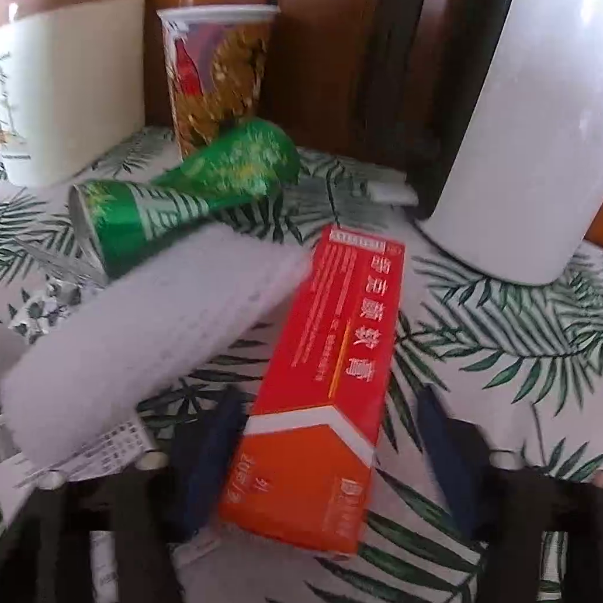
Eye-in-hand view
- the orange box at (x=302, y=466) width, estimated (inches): 1.5
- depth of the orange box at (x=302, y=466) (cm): 9.5
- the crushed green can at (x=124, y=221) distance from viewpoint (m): 0.141
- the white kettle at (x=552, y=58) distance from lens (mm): 123
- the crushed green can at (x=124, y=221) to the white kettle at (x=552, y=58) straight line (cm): 22.3
